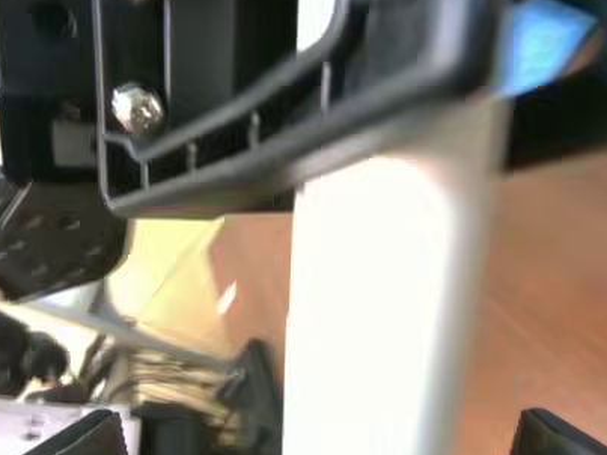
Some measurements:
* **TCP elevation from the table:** 9.2 inches
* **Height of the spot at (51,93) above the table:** 11.9 inches
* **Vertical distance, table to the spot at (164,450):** 6.3 inches
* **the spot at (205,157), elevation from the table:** 10.9 inches
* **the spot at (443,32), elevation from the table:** 10.8 inches
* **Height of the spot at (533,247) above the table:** 0.0 inches
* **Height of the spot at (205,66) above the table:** 11.1 inches
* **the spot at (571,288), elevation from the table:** 0.0 inches
